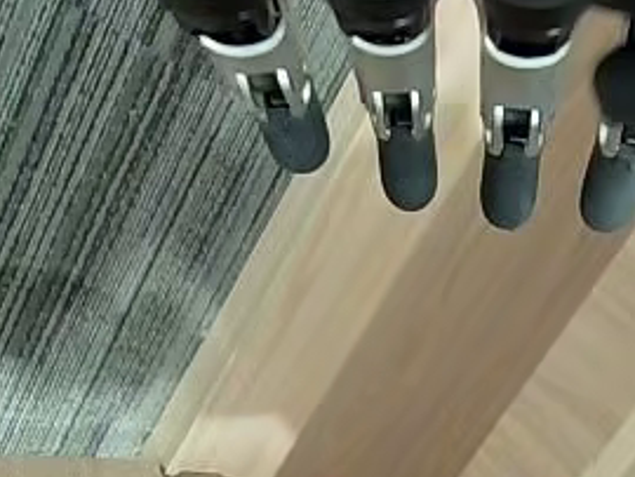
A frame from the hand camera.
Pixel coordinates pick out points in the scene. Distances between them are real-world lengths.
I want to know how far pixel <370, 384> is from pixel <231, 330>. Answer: Straight line: 14 centimetres.
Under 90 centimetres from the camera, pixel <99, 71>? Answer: Yep.
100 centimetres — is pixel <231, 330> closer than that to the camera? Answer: Yep.
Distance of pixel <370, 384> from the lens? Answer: Depth: 68 centimetres.
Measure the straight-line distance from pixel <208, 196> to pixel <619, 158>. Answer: roughly 51 centimetres
